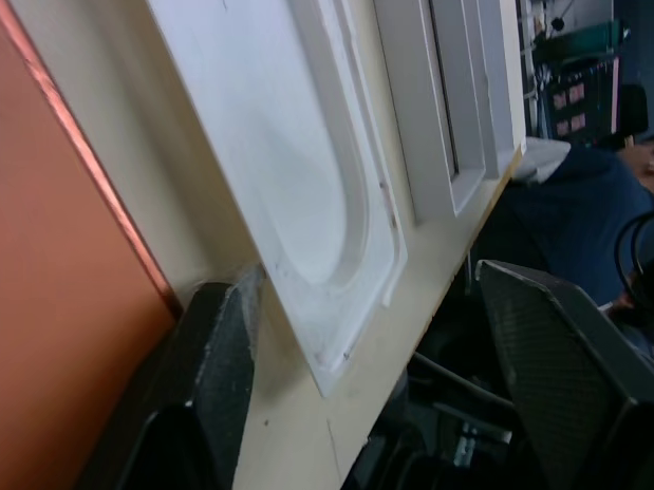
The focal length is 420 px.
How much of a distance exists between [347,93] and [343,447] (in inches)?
4.80

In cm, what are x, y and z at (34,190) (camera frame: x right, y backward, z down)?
(-4.5, -6.3, -0.8)

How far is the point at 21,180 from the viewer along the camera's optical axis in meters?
0.061

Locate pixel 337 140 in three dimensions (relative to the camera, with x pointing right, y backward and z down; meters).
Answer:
(0.004, -0.143, -0.036)

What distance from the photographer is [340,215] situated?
0.145 meters

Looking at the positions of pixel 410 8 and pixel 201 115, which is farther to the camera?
pixel 410 8

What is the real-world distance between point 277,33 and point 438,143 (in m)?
0.110

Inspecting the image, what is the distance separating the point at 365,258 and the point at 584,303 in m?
0.082

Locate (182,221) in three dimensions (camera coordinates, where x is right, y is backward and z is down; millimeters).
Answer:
(-29, -84, -5)

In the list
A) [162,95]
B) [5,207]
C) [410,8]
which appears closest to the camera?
[5,207]

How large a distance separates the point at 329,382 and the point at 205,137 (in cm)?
6.6

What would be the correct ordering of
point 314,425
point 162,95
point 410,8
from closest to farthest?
point 162,95 < point 314,425 < point 410,8

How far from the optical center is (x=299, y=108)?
0.418ft

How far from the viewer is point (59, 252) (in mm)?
66

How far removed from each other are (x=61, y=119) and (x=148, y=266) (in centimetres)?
2.9

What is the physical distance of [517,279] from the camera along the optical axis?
8.5 cm

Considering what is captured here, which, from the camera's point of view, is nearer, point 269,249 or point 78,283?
point 78,283

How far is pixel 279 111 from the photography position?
0.118 m

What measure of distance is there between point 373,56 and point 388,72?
0.017 m

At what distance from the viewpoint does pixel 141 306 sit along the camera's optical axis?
0.258ft

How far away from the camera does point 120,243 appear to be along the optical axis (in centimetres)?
7.6

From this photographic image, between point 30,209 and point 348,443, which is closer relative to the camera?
point 30,209

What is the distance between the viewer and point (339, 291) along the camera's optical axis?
5.17 inches
